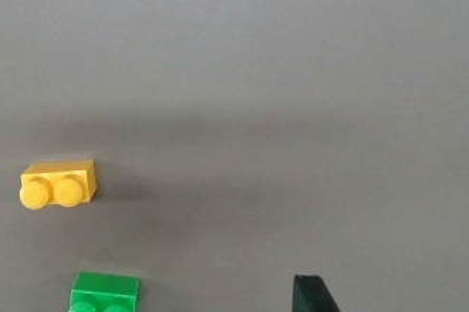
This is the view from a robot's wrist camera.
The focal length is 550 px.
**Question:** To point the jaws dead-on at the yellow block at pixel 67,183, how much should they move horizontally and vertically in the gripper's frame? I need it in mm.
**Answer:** Left 81 millimetres, down 60 millimetres.

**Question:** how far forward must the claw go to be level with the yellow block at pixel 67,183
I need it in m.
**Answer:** 0.328 metres.

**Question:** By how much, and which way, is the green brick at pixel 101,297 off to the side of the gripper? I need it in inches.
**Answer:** Left 2.1 inches.

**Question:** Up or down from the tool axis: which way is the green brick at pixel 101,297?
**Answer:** Down.

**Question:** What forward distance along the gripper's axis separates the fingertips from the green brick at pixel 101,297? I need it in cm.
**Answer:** 34.5 centimetres.

